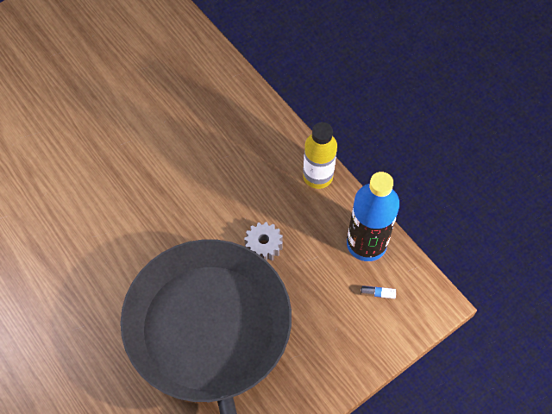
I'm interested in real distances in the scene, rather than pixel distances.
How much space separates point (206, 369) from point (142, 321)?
11.8 cm

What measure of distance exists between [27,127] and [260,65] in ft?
4.231

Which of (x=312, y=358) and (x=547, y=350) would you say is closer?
(x=312, y=358)

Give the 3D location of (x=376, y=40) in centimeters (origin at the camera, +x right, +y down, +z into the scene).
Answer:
(31.8, -52.6, 258.3)

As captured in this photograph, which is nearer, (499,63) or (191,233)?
(191,233)

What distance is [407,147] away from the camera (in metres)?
2.403

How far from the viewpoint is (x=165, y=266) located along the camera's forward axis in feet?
3.926

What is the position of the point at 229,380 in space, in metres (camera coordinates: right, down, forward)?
(-0.065, 0.244, 1.143)

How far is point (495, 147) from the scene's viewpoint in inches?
94.71

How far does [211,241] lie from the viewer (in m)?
1.197

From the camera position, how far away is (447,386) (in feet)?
6.821

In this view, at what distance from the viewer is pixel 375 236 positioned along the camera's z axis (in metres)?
1.152

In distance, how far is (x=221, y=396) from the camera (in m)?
1.099

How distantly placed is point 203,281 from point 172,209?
0.438 feet

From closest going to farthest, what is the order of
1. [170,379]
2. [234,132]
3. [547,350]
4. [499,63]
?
[170,379] → [234,132] → [547,350] → [499,63]

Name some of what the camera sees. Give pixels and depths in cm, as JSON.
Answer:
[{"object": "bottle", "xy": [373, 218], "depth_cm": 110.9}, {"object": "battery", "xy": [378, 291], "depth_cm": 119.4}]

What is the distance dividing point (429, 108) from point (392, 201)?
142.8 cm

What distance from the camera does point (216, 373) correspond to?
114.7 centimetres
